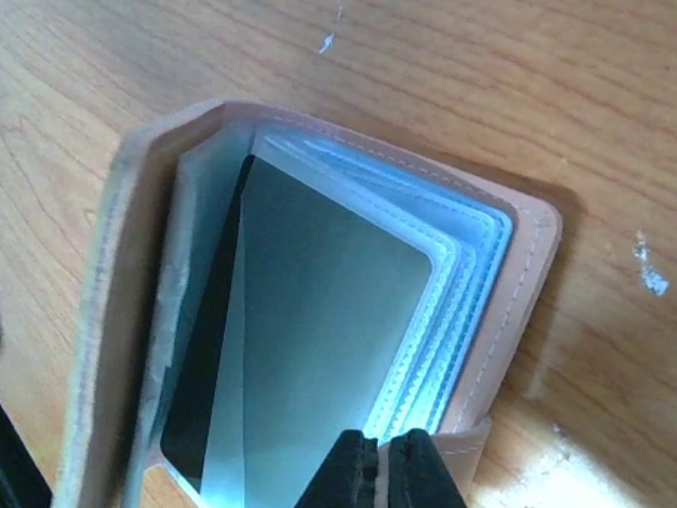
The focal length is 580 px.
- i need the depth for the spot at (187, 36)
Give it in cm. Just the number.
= 17.8
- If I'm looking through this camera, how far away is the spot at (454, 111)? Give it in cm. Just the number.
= 11.8
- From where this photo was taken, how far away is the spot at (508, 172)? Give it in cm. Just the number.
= 11.1
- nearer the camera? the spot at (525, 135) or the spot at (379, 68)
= spot at (525, 135)
